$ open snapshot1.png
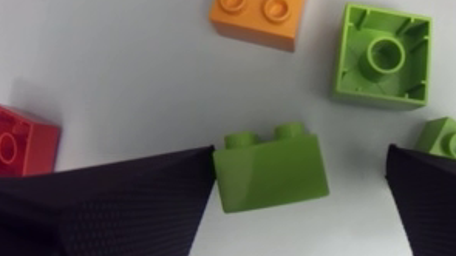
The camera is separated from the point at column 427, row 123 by 11.9 centimetres.
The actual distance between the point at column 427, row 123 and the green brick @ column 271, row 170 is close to 6.6 centimetres.
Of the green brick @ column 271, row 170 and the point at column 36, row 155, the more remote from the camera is the point at column 36, row 155.
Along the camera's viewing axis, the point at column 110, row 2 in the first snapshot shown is 15.0 centimetres out.
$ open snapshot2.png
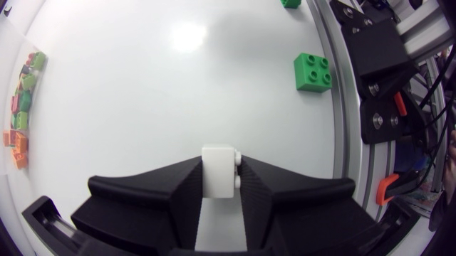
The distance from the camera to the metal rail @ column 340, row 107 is 12.8 centimetres.
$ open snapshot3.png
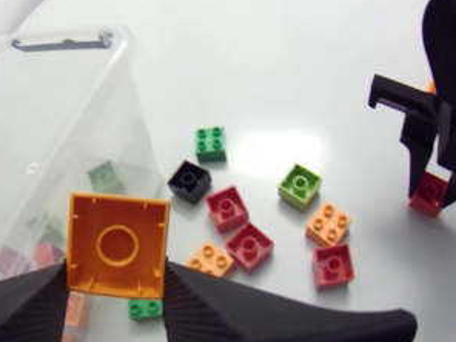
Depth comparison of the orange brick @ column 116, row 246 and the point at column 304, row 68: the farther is the point at column 304, row 68.
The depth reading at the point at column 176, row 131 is 40.3 centimetres.
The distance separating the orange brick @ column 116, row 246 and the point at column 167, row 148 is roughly 29.7 centimetres.
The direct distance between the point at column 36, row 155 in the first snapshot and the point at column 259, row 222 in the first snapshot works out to 9.4 centimetres.
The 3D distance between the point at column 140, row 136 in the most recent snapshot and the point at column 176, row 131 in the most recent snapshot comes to 10.9 centimetres.
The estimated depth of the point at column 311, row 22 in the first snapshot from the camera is 13.2 centimetres.
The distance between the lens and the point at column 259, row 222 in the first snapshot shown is 13.2 centimetres.
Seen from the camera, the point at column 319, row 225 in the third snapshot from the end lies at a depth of 12.7 centimetres.
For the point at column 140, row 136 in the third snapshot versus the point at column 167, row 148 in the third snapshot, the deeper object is the point at column 167, row 148 in the third snapshot.
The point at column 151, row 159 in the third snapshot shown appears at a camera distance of 33.0 centimetres.
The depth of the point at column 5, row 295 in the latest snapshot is 5.6 centimetres.
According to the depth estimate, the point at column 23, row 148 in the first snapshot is 13.6 centimetres from the camera.
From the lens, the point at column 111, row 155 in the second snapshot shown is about 13.0 centimetres away.
